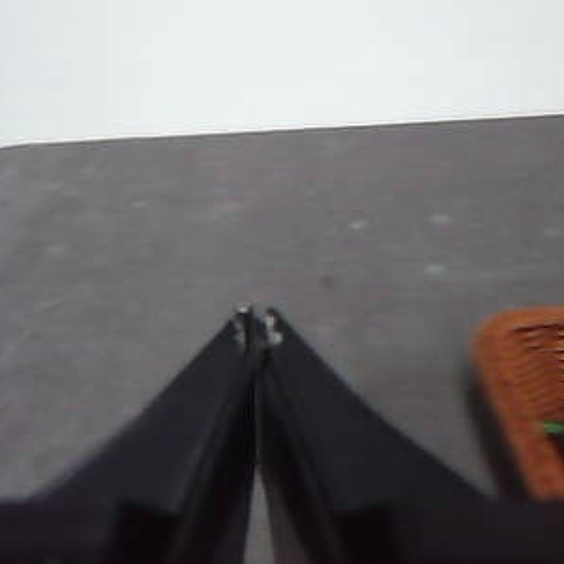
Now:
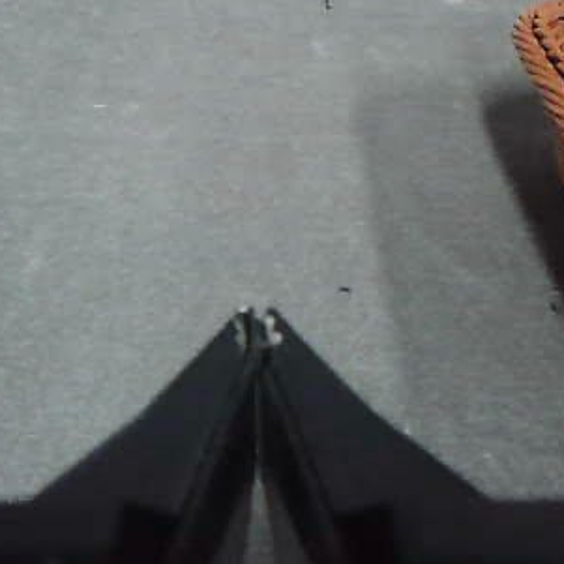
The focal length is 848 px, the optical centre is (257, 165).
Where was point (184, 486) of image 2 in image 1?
on the gripper
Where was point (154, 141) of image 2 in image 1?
hidden
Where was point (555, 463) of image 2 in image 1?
out of view
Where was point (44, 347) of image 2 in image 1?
out of view
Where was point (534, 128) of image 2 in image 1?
hidden
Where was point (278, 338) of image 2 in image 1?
on the gripper
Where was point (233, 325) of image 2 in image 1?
on the gripper
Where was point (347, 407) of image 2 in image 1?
on the gripper
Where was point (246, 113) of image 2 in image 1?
hidden
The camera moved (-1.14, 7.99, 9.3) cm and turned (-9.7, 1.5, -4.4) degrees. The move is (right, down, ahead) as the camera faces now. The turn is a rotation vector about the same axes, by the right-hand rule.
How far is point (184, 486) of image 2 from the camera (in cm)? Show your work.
Same point in image 1: it moves with the camera, so can't triangulate
Depth: about 8.1 cm
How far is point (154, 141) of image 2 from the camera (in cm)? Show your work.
Same point in image 1: hidden, so can't triangulate
Depth: about 37.9 cm
